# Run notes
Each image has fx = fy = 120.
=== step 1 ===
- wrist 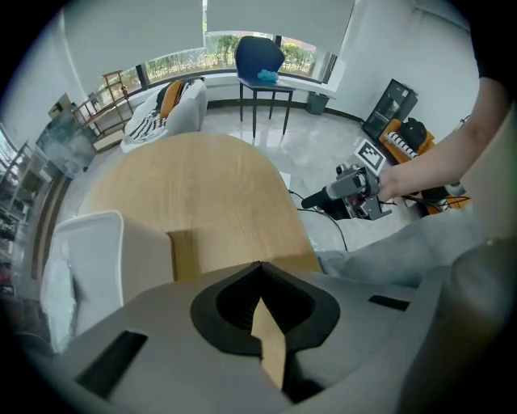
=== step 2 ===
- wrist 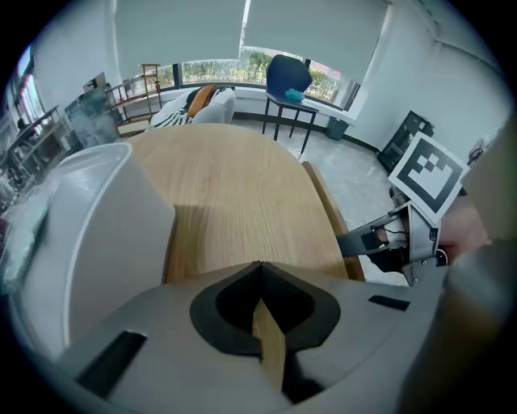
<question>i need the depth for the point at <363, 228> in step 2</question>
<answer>The camera is separated from the point at <363, 228> in step 2 by 11.6 centimeters.</answer>
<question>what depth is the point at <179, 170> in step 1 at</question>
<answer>The distance between the lens and the point at <179, 170> in step 1 is 20.3 centimeters.</answer>
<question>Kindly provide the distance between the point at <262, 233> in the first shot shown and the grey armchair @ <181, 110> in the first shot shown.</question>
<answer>Between the point at <262, 233> in the first shot shown and the grey armchair @ <181, 110> in the first shot shown, the distance is 98.4 centimeters.</answer>
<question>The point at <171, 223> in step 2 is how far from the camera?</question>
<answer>The image puts the point at <171, 223> in step 2 at a depth of 11.0 centimeters.</answer>
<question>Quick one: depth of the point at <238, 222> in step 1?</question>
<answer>Measured from the camera, the point at <238, 222> in step 1 is 17.1 centimeters away.</answer>
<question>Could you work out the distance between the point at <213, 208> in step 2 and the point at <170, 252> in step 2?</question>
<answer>Straight-line distance, the point at <213, 208> in step 2 to the point at <170, 252> in step 2: 6.8 centimeters.</answer>
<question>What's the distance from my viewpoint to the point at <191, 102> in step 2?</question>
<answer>Measured from the camera, the point at <191, 102> in step 2 is 94.6 centimeters away.</answer>
